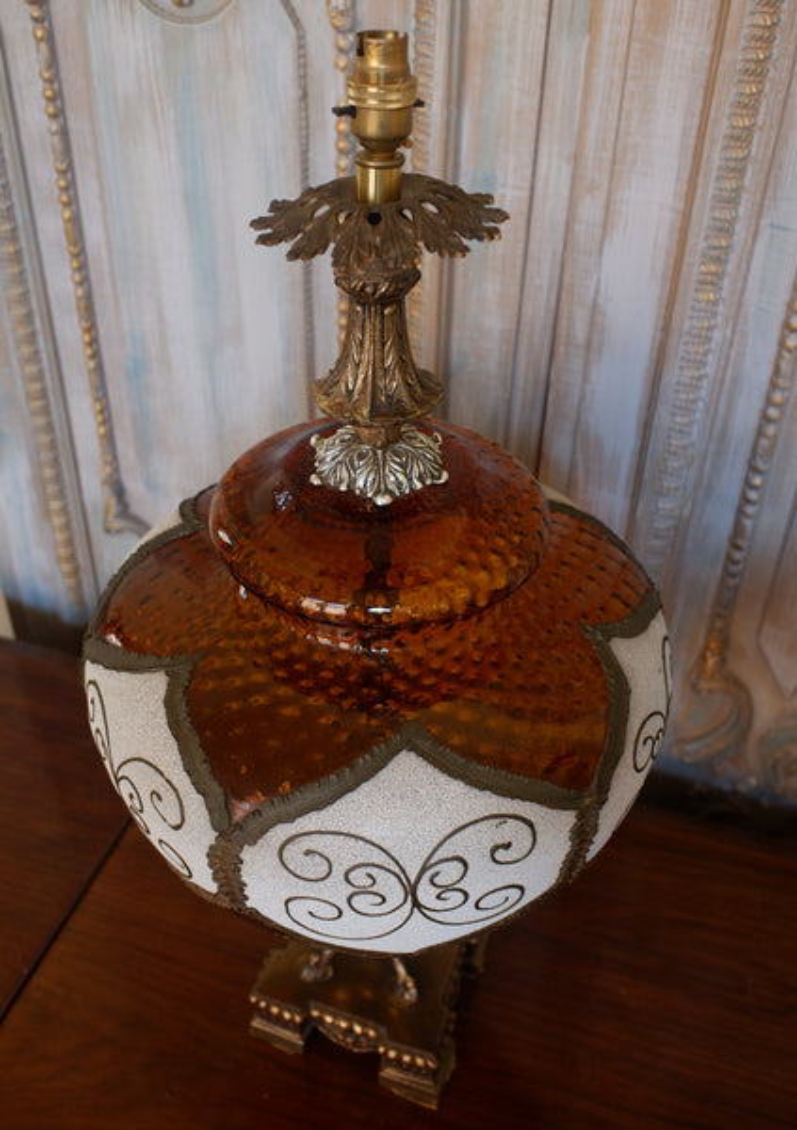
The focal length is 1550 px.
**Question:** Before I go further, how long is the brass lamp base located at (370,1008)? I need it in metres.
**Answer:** 0.137m

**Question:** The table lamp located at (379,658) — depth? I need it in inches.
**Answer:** 32.1in

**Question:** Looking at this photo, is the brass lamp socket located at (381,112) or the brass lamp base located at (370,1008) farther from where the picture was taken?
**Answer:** The brass lamp base

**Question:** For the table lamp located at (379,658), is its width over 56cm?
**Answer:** No

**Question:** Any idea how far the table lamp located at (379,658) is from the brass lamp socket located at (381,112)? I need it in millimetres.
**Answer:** 277mm

